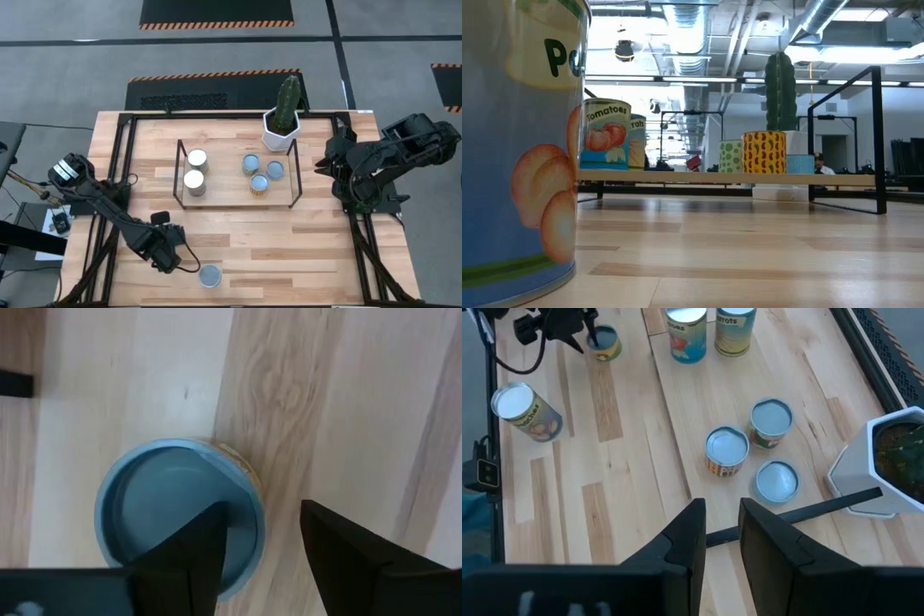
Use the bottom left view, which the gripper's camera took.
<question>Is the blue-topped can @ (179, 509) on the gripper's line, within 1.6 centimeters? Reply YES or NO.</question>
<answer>NO</answer>
